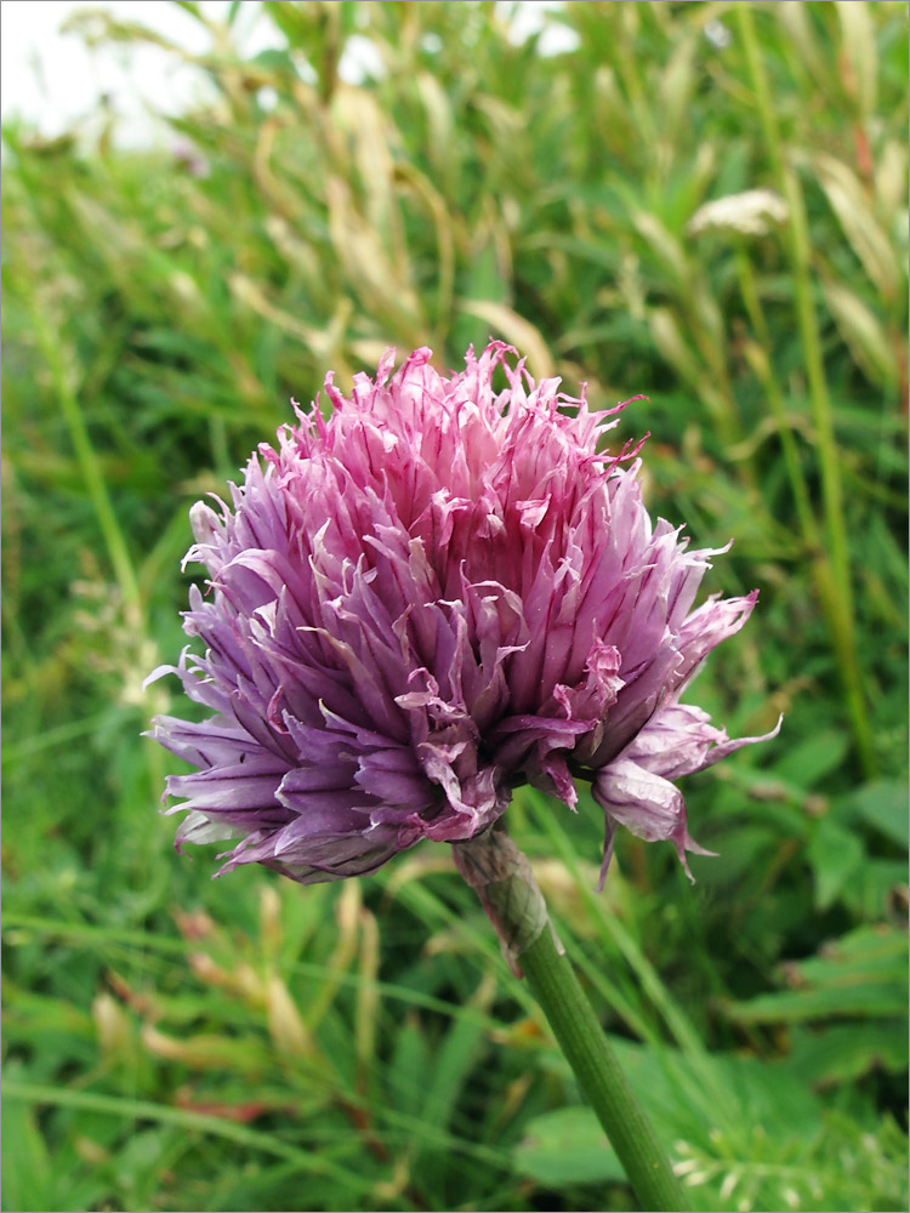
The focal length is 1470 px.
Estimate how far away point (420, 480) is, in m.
0.09
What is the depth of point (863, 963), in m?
0.13
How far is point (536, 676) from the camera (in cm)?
8.9
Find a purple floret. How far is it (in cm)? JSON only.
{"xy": [438, 630], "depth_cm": 8.7}
